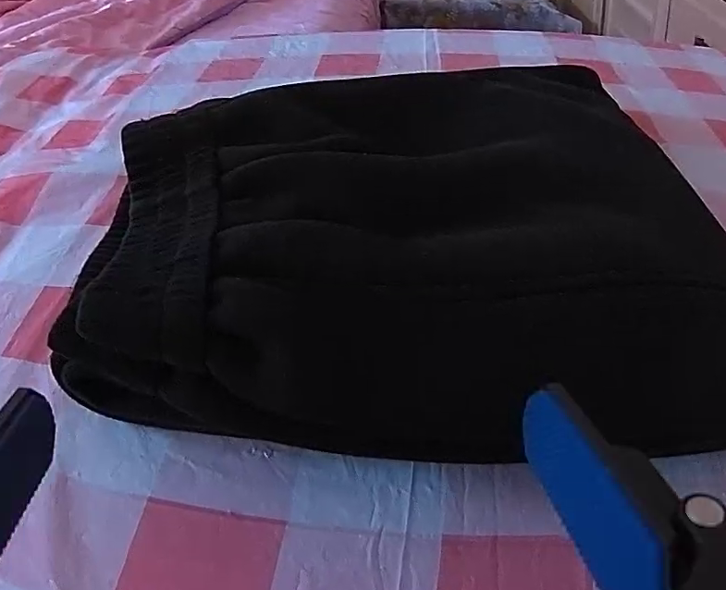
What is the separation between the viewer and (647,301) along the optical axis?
0.182 m

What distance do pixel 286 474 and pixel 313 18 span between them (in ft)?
3.154

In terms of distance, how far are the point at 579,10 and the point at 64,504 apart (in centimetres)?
180.6

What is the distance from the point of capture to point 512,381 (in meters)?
0.175

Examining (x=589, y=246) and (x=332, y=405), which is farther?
(x=589, y=246)

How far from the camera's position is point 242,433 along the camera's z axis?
0.657 ft

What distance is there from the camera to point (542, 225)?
0.705ft

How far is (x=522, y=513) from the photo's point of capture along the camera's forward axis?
198 mm

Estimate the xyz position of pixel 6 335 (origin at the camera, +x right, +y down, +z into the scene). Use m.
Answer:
(-0.191, 0.026, 0.266)

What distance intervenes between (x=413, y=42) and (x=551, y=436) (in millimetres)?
507

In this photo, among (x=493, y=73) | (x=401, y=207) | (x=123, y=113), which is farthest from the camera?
(x=123, y=113)

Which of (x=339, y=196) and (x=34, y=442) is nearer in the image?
(x=34, y=442)

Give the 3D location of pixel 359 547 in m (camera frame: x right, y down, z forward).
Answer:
(0.001, 0.091, 0.192)

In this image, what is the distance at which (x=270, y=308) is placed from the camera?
0.600ft

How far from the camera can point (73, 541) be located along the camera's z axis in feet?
0.617

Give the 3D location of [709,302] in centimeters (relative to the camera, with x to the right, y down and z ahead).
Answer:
(12.9, 0.6, 18.4)

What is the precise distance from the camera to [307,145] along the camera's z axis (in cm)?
26.5

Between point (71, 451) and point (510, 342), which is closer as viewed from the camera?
point (510, 342)

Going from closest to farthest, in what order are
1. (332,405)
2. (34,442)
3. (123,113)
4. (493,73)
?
(34,442) < (332,405) < (493,73) < (123,113)

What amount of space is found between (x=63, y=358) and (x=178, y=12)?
963 mm

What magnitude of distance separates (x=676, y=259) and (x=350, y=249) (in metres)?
0.126

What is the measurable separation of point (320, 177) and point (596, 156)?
138mm

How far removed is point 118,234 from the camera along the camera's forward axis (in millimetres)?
250
